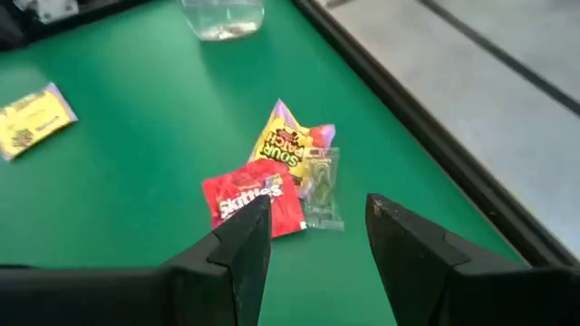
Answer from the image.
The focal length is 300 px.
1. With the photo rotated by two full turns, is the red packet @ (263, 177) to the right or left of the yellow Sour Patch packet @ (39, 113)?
right
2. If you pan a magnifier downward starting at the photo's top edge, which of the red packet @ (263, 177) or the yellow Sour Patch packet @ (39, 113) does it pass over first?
the yellow Sour Patch packet
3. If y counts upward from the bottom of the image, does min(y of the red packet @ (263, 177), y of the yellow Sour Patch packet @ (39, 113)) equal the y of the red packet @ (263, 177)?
yes
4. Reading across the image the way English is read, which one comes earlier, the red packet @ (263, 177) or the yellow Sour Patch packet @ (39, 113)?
the yellow Sour Patch packet
